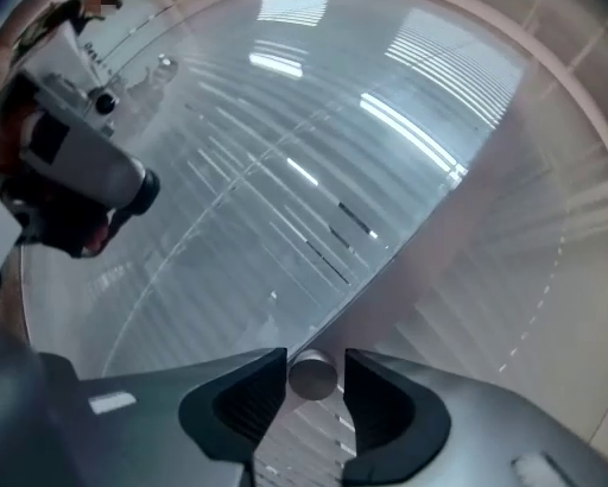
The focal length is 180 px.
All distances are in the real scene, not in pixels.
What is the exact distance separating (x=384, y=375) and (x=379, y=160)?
0.180 metres

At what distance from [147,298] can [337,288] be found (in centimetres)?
21.9

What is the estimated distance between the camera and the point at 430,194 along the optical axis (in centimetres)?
14.9

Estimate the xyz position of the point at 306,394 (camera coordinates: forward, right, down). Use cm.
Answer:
(8.7, 0.1, 9.2)

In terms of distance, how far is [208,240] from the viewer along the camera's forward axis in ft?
0.571

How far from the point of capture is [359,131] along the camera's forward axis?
17.5cm

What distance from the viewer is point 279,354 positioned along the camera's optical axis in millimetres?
79

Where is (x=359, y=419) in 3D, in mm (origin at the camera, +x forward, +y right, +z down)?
(63, 28, 89)

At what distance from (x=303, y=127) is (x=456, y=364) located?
11.55 inches

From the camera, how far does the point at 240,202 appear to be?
17.6cm

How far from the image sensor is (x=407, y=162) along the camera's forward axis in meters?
0.159

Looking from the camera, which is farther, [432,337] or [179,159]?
[179,159]

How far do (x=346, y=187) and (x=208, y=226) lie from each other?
0.144 m

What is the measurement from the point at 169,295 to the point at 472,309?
0.314 metres

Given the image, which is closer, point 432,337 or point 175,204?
point 432,337

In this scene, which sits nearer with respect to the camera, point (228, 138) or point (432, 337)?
point (432, 337)

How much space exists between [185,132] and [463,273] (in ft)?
1.195

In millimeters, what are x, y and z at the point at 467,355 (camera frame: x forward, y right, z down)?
(115, 160, 106)

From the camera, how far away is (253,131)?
0.627 ft

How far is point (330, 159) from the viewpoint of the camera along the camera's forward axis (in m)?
0.172

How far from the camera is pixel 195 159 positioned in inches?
7.58
